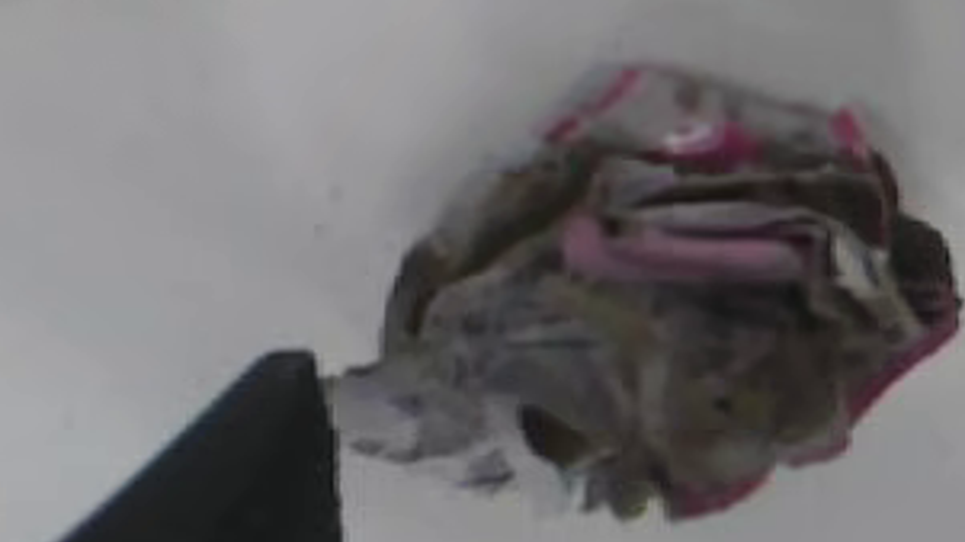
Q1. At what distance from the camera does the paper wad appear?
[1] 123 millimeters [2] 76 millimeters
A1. 1

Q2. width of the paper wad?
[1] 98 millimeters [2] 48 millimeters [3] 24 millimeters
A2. 2

